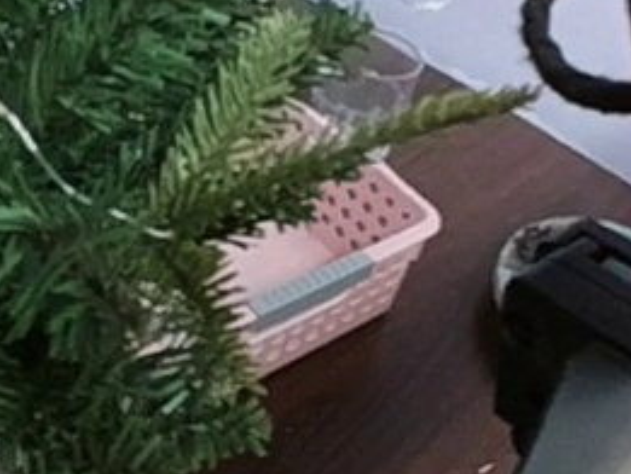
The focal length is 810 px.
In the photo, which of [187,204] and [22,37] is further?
[187,204]

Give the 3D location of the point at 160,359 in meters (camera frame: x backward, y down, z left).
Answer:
(-0.160, 0.024, 0.031)

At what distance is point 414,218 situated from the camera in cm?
47.7

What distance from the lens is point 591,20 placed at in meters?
0.71

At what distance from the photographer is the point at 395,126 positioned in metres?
0.19

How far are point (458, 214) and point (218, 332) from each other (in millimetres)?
476

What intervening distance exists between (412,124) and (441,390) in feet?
1.05

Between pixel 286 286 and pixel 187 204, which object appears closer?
pixel 187 204

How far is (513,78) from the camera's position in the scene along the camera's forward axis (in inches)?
31.73

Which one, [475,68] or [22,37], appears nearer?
[22,37]

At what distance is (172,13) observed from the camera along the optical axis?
0.19 m

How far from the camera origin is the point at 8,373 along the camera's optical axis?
0.517ft

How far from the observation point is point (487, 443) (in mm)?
455

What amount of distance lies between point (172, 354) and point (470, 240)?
0.46 m

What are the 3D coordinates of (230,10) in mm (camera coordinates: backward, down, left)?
(-193, -55, 21)

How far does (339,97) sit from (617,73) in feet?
0.95

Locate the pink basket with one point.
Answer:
[337,272]

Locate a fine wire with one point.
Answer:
[13, 124]

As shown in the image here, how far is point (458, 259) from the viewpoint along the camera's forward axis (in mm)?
576
